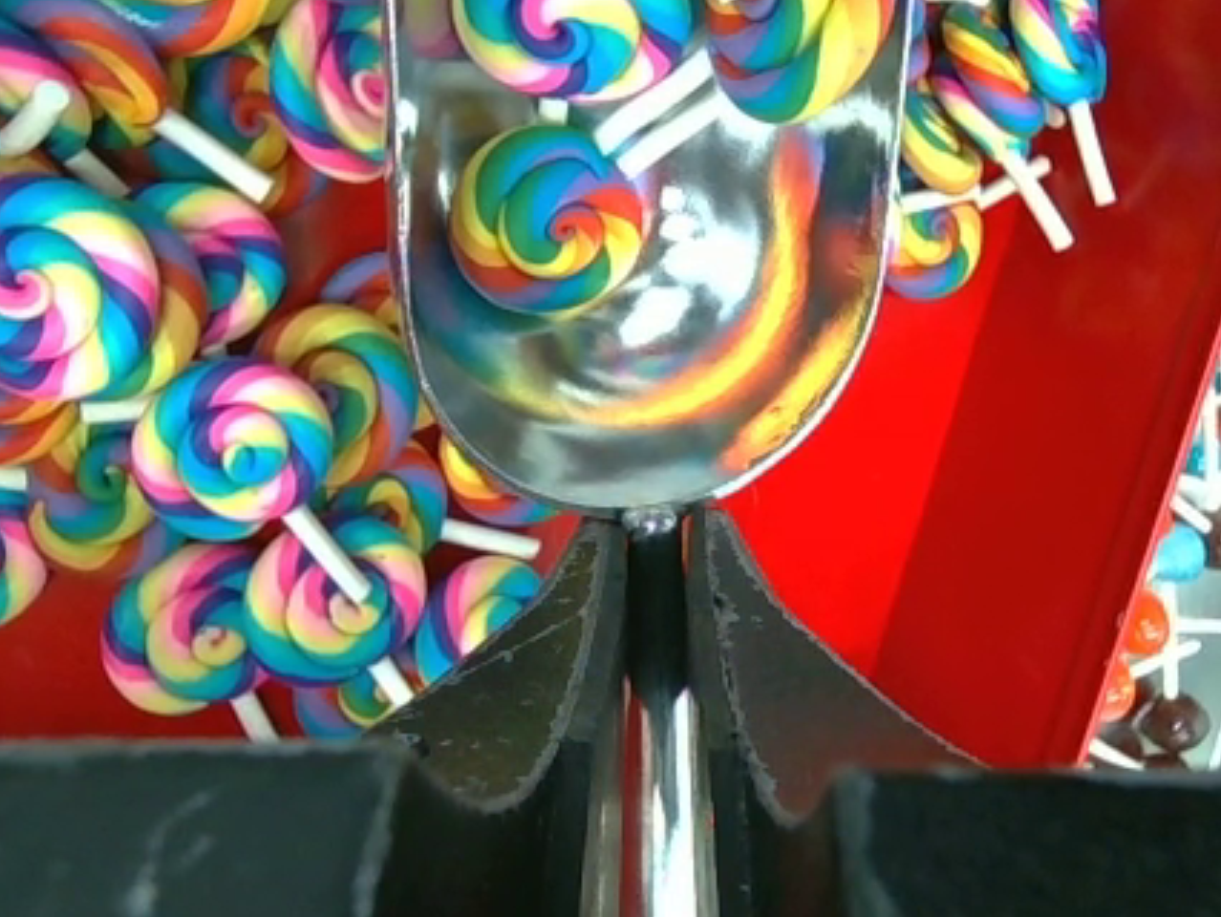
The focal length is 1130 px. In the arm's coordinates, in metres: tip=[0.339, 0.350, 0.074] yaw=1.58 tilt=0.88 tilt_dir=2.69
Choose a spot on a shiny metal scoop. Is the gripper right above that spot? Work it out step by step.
Shiny metal scoop: pixel (666, 351)
Going straight down, the gripper lands at: (552, 488)
Offset right in the image: about -0.007 m, after correcting for the viewing angle (in raw pixels, the point is right of the landing spot)
Offset up in the image: about 0.027 m
Image right, in the arm's axes = (cos(yaw), sin(yaw)) = (cos(1.58), sin(1.58)) = (-0.009, 1.000)
Image up, in the arm's axes = (-sin(yaw), cos(yaw)) = (-1.000, -0.009)
Move = offset right * image right + offset up * image up = -0.007 * (-0.009, 1.000) + 0.027 * (-1.000, -0.009) = (-0.027, -0.007) m
New position = tip + move = (0.339, 0.350) + (-0.027, -0.007) = (0.312, 0.343) m
Distance to move = sqrt((-0.027)^2 + (-0.007)^2) = 0.028 m
Lined up (within 0.02 m)? 0.028 >= 0.02, so no
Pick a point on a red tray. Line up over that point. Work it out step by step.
Red tray: pixel (1124, 267)
Going straight down, the gripper lands at: (552, 488)
Offset right in the image: about 0.094 m
Offset up in the image: about 0.037 m
Image right, in the arm's axes = (cos(yaw), sin(yaw)) = (cos(1.58), sin(1.58)) = (-0.009, 1.000)
Image up, in the arm's axes = (-sin(yaw), cos(yaw)) = (-1.000, -0.009)
Move = offset right * image right + offset up * image up = 0.094 * (-0.009, 1.000) + 0.037 * (-1.000, -0.009) = (-0.038, 0.094) m
New position = tip + move = (0.339, 0.350) + (-0.038, 0.094) = (0.301, 0.444) m
Distance to move = sqrt((-0.038)^2 + 0.094^2) = 0.101 m
Already lined up (within 0.02 m)? 0.101 >= 0.02, so no
